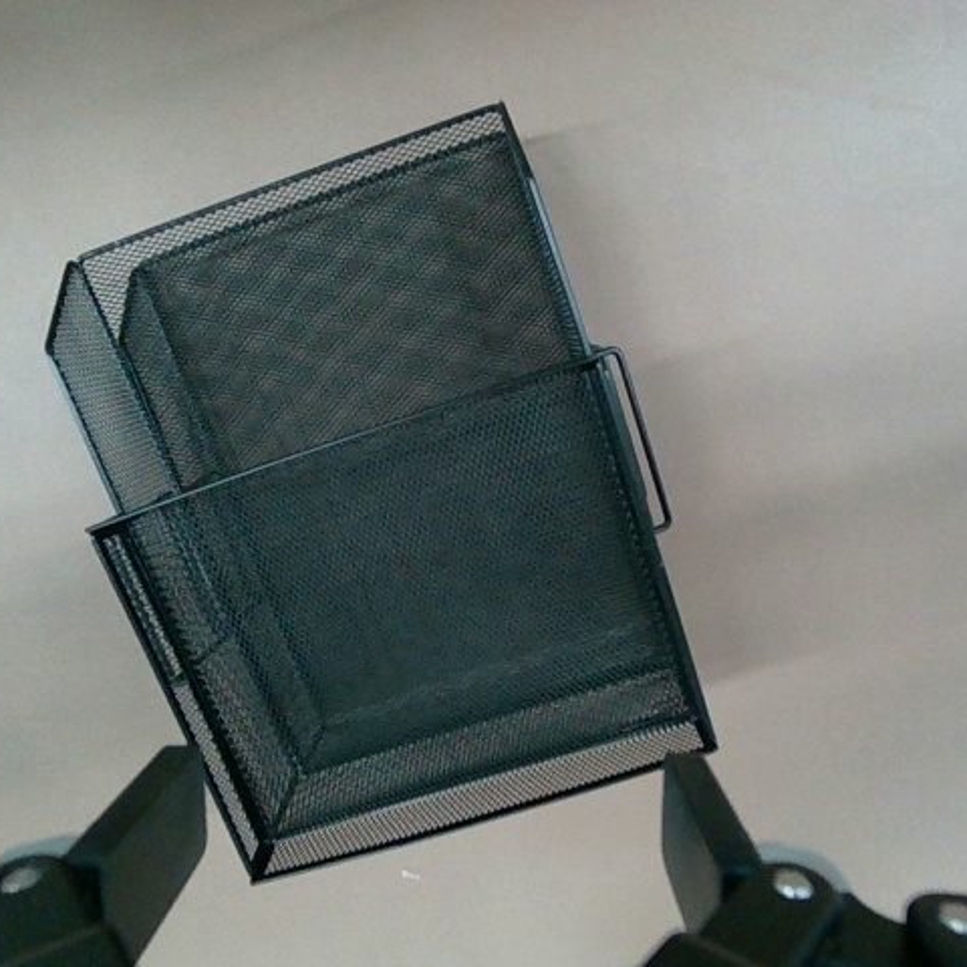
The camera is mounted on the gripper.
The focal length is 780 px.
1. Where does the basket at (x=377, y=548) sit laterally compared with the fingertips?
6.0 centimetres left or so.
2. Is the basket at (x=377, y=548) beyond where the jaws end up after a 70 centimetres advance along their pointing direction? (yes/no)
No
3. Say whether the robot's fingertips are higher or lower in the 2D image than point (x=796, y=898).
The robot's fingertips are higher in the 2D image.
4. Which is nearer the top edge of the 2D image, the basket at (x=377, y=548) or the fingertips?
The basket at (x=377, y=548) is nearer the top of the 2D image than the fingertips.
